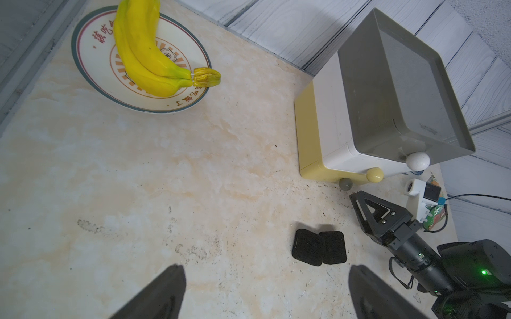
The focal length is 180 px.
gripper approach distance the plate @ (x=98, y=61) = 25.5 centimeters
the plate L/R of the gripper = left
the plate vert. offset from the gripper's centerline, wrist cam = up by 10.1 centimeters
